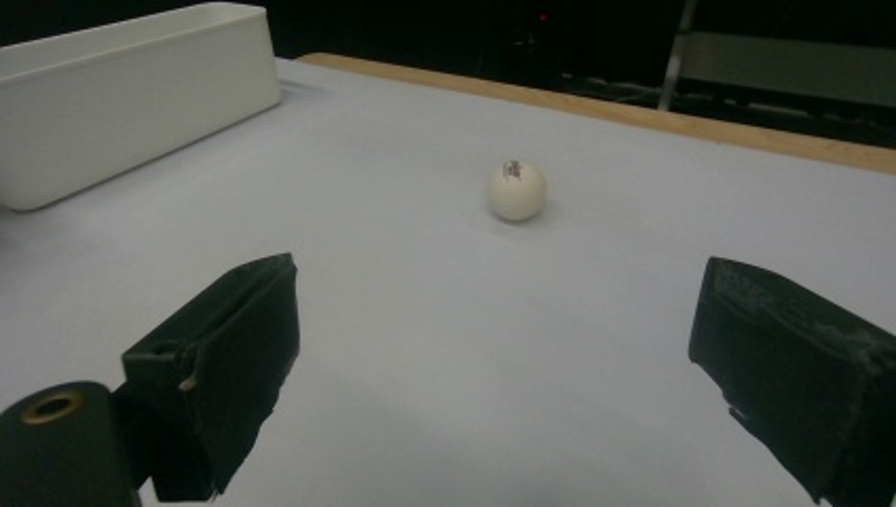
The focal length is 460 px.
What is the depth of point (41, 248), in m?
0.32
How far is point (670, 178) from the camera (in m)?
0.36
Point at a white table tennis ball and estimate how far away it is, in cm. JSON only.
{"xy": [518, 189], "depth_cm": 29.7}
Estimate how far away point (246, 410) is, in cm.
7.1
